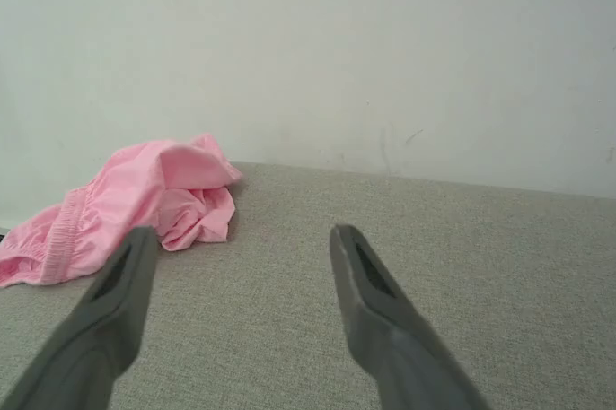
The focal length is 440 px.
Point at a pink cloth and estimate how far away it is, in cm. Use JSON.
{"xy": [156, 188], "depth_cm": 35.3}
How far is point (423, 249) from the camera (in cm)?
35.1
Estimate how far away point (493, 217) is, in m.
0.381
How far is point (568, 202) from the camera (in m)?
0.390
